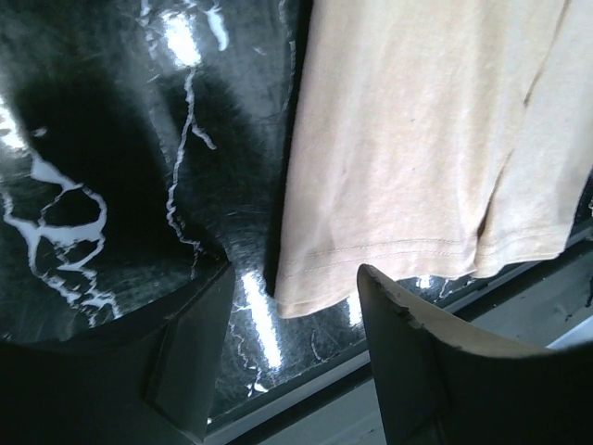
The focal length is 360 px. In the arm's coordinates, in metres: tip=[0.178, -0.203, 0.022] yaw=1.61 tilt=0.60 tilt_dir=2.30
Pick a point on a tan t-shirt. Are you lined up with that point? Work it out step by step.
Tan t-shirt: pixel (310, 292)
Where the gripper would land, going straight down: (283, 261)
Error right in the picture ≈ 0.012 m
Error up in the picture ≈ -0.019 m
Picture right, in the arm's axes = (cos(yaw), sin(yaw)) = (cos(1.61), sin(1.61)) = (-0.039, 0.999)
Picture up, in the arm's axes = (-sin(yaw), cos(yaw)) = (-0.999, -0.039)
Move = error right · picture right + error up · picture up = 0.012 · (-0.039, 0.999) + (-0.019) · (-0.999, -0.039) = (0.019, 0.013) m
Target = tip + move = (0.178, -0.203) + (0.019, 0.013) = (0.197, -0.190) m
Distance to move = √(0.019² + 0.013²) = 0.023 m
Lined up (within 0.02 m)? 0.023 ≥ 0.02, so no
